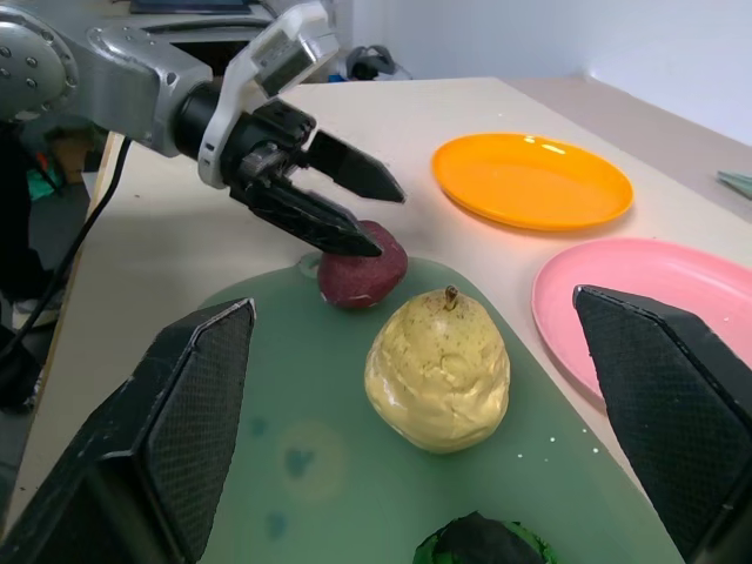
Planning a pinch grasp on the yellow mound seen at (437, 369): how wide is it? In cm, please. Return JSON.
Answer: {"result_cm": 7.0}
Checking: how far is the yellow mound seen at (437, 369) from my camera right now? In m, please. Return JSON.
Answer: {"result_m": 0.199}
